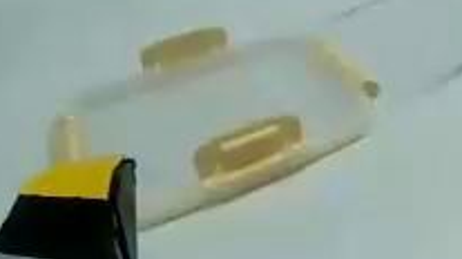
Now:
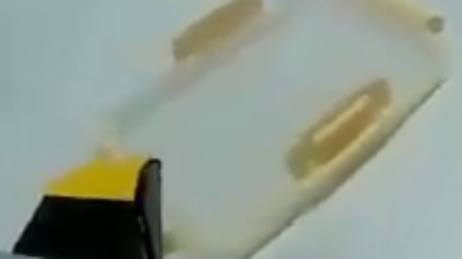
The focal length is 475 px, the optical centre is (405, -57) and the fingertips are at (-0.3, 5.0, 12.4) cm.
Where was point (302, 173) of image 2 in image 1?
[207, 173]
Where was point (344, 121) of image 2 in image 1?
[252, 140]
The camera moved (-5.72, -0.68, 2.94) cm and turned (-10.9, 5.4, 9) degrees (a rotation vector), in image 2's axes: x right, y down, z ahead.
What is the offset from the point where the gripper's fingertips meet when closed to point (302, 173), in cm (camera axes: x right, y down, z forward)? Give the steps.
Match in image 1: (207, 173)
Lens distortion: too large to triangulate
Depth ≈ 17.7 cm
Right of the camera ≈ -4.3 cm
Down from the camera ≈ 9.5 cm
Offset = (right, down, depth) - fingertips = (-4.3, 9.5, 17.7) - (-0.3, 5.0, 12.4) = (-4.0, 4.5, 5.3) cm
Would the fingertips close on that exact spot? no
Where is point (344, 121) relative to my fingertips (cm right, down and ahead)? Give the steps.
Match in image 1: (252, 140)
Lens distortion: too large to triangulate
Depth ≈ 18.7 cm
Right of the camera ≈ -2.5 cm
Down from the camera ≈ 7.4 cm
Offset = (right, down, depth) - fingertips = (-2.5, 7.4, 18.7) - (-0.3, 5.0, 12.4) = (-2.2, 2.4, 6.3) cm
Would the fingertips close on that exact spot? no
